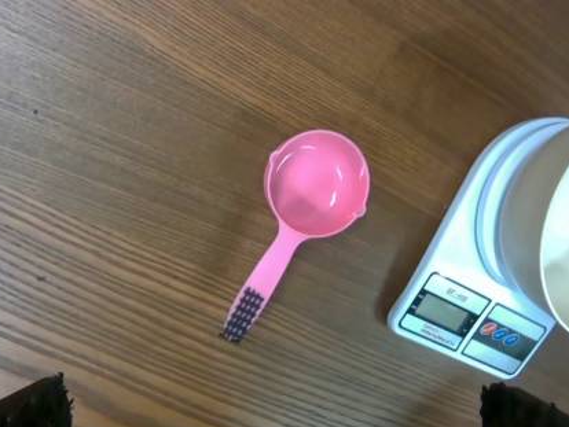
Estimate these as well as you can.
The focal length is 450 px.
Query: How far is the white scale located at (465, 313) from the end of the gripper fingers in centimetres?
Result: Right now, the white scale is 32.1 centimeters from the gripper tips.
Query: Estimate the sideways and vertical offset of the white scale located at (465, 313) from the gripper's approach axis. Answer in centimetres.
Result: To center the white scale located at (465, 313) on the tool axis, the gripper moves 15.2 centimeters right and 14.4 centimeters down.
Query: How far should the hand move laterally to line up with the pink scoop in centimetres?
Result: The left/right displacement of the pink scoop relative to the tool tip is 2.3 centimeters right.
